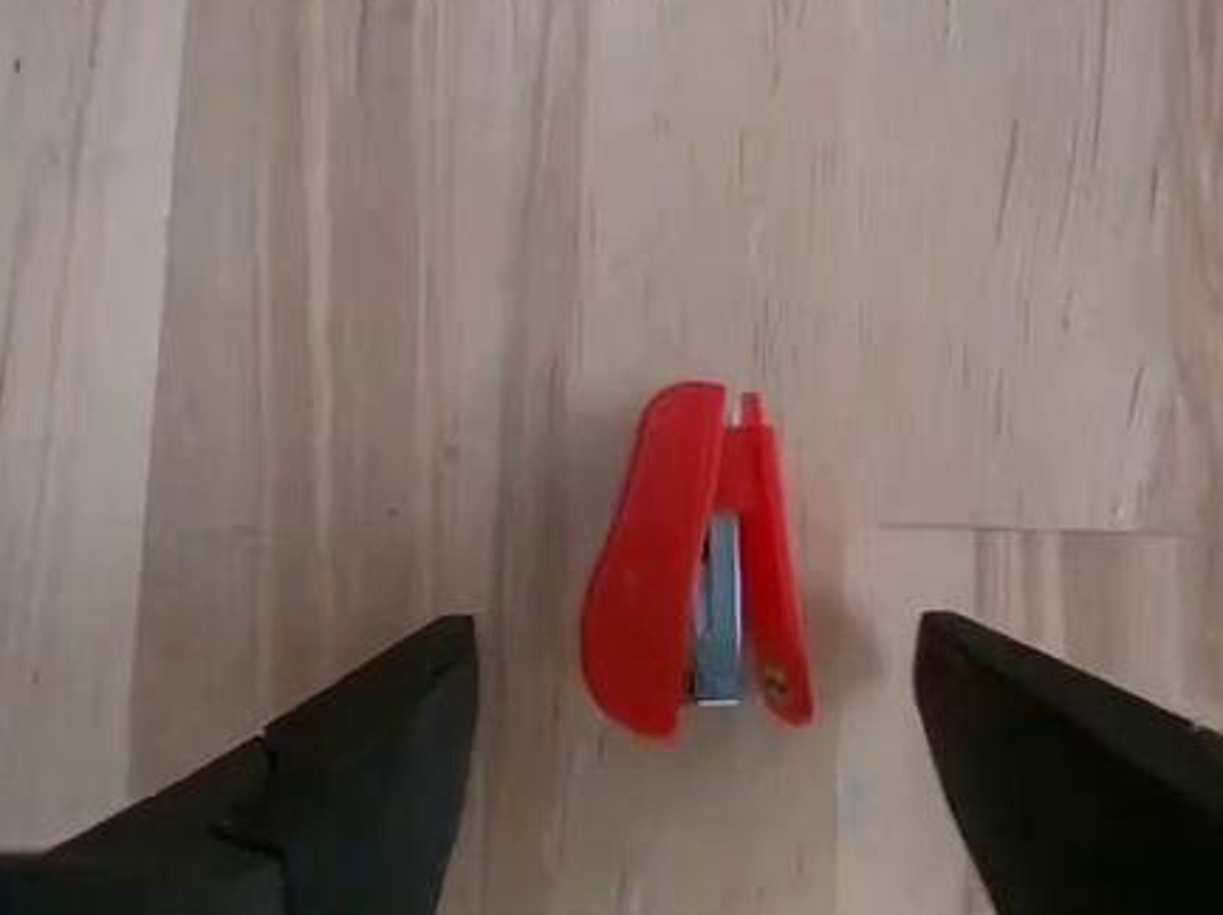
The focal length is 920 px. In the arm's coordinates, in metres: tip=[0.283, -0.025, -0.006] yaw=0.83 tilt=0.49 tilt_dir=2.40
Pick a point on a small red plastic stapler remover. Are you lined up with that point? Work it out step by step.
Small red plastic stapler remover: pixel (693, 585)
Spot straight below the gripper: (713, 645)
Gap right in the image: about -0.003 m
Gap up in the image: about 0.007 m
Image right, in the arm's axes = (cos(yaw), sin(yaw)) = (cos(0.83), sin(0.83)) = (0.675, 0.738)
Image up, in the arm's axes = (-sin(yaw), cos(yaw)) = (-0.738, 0.675)
Move = gap right * image right + gap up * image up = -0.003 * (0.675, 0.738) + 0.007 * (-0.738, 0.675) = (-0.007, 0.003) m
Goal = tip + move = (0.283, -0.025) + (-0.007, 0.003) = (0.276, -0.022) m
Distance to move = sqrt((-0.007)^2 + 0.003^2) = 0.008 m
Lined up (within 0.02 m)? 0.008 < 0.02, so yes
